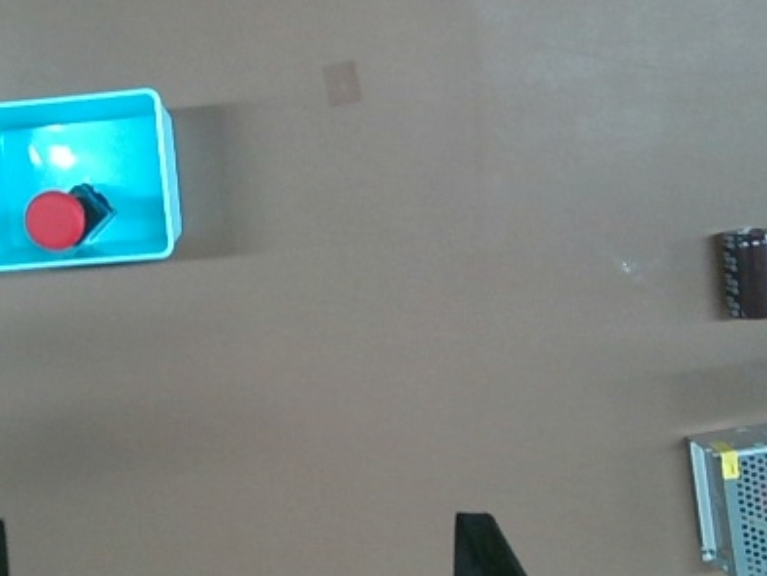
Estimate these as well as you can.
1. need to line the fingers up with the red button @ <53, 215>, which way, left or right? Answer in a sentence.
Horizontally, the red button @ <53, 215> is offset from the gripper to the left.
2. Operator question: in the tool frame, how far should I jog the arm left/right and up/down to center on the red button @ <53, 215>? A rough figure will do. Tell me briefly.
You'd move 5 inches left and 2 inches up.
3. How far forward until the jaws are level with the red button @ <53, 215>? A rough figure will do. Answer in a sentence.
The approach depth from the fingertips to the red button @ <53, 215> is about 13 inches.
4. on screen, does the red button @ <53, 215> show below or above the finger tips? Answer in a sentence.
In the picture, the red button @ <53, 215> is above the finger tips.
